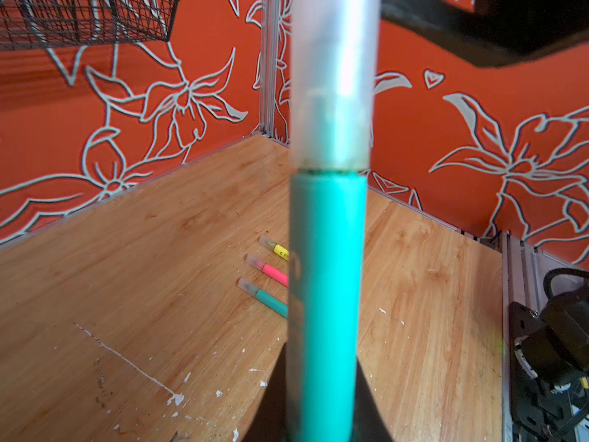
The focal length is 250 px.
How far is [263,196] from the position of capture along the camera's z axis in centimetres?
56.8

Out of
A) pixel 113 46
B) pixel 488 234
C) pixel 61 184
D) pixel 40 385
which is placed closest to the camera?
pixel 40 385

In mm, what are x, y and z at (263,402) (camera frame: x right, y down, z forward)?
(-8, 48, 72)

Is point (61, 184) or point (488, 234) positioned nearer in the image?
point (61, 184)

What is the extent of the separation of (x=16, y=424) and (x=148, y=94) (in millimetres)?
487

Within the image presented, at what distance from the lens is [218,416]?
0.293m

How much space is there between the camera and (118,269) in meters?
0.407

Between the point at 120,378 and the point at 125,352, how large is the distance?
1.09 inches

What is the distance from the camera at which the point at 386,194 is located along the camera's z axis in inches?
27.69

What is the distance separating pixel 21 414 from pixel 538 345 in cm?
62.5

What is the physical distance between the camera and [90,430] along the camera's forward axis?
10.97 inches

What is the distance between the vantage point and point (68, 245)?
428 mm

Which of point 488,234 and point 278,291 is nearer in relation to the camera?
point 278,291

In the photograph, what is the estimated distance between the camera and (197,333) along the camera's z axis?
35.2cm

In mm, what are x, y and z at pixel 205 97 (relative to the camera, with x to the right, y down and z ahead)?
(-215, -284, 618)

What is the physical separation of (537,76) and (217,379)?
696mm

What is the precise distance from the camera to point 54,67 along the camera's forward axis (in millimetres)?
392

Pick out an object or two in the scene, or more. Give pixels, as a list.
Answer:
- clear cap (334,96)
